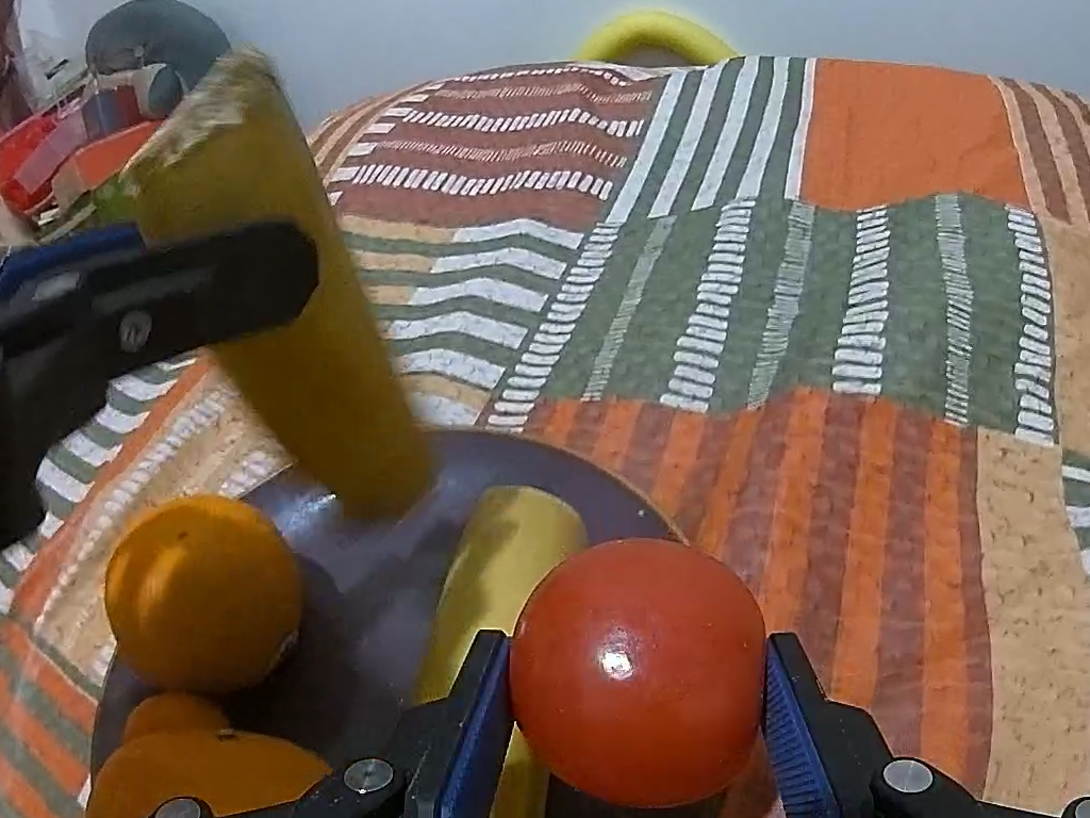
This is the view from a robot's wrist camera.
Suppose a radar at the camera lens pinged once. Would the echo off the red tomato at (636, 663) arrive after the echo off the small orange fruit at (203, 582)?
A: yes
B: no
Answer:
B: no
A box must be placed so both the small orange fruit at (203, 582) and the red tomato at (636, 663) are to its left in the image. Which one should it sit just beside, the red tomato at (636, 663) or the small orange fruit at (203, 582)?
A: the red tomato
B: the small orange fruit
Answer:
A: the red tomato
If a box is put right beside the red tomato at (636, 663) on its right-hand side in the picture, is it horizontally closer to the small orange fruit at (203, 582) than the red tomato at (636, 663) is?
A: yes
B: no
Answer:
B: no
